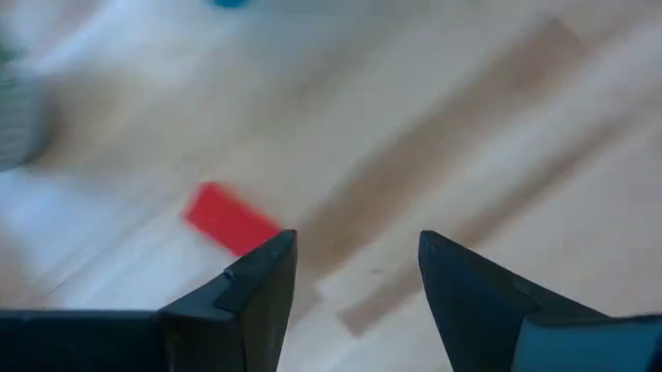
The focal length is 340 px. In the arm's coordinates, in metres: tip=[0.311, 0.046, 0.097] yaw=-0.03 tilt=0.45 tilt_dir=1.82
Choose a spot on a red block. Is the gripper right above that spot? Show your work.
Red block: at (223, 217)
Spot straight below the gripper: (372, 231)
Error right in the picture ≈ -0.104 m
Error up in the picture ≈ 0.010 m
Picture right, in the arm's axes = (cos(yaw), sin(yaw)) = (cos(-0.03), sin(-0.03)) = (1.000, -0.030)
Picture up, in the arm's axes = (-sin(yaw), cos(yaw)) = (0.030, 1.000)
Move = error right × picture right + error up × picture up = -0.104 × (1.000, -0.030) + 0.010 × (0.030, 1.000) = (-0.104, 0.013) m
New position = tip + move = (0.311, 0.046) + (-0.104, 0.013) = (0.207, 0.059) m
Distance to move = √((-0.104)² + 0.013²) = 0.105 m
Lined up (within 0.02 m)? 0.105 ≥ 0.02, so no
